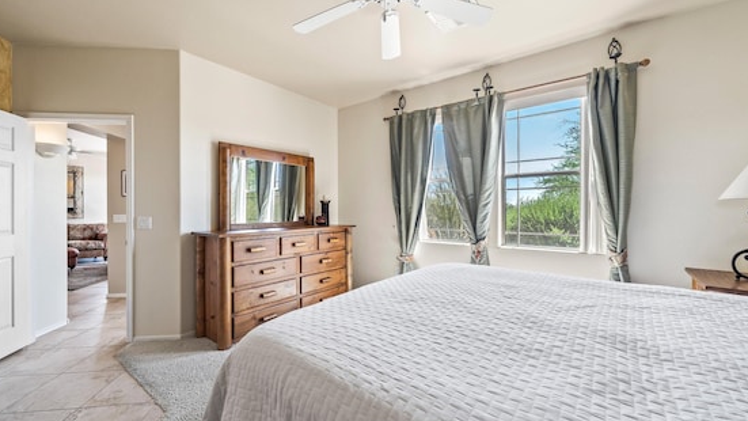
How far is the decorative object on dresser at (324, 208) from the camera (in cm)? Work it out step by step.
Endpoints: (324, 195), (323, 225)
Physical size ~ 37.2 cm
Size in the image = sqrt((324 - 323)**2 + (225 - 195)**2) = 30 px
Focal length ~ 320 px
Distance from the camera = focal length * physical size / size in the image = 320 * 37.2 / 30 = 396.8 cm
